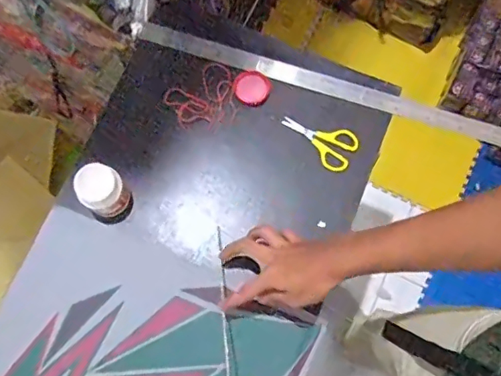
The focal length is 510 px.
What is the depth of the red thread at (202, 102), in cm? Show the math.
Opposite edges: (162, 99), (234, 99)
Real size ~ 10.9 cm
Size in pixels = 234 - 162 = 72 px
Distance from the camera = focal length * real size / size in pixels = 510 * 10.9 / 72 = 77.2 cm
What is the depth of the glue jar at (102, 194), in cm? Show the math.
Opposite edges: (81, 166), (121, 213)
Real size ~ 8.4 cm
Size in pixels = sqrt((121 - 81)**2 + (213 - 166)**2) = 62 px
Distance from the camera = focal length * real size / size in pixels = 510 * 8.4 / 62 = 69.1 cm
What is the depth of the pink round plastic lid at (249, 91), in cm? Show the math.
Opposite edges: (232, 88), (271, 88)
Real size ~ 5.9 cm
Size in pixels = 271 - 232 = 39 px
Distance from the camera = focal length * real size / size in pixels = 510 * 5.9 / 39 = 77.2 cm
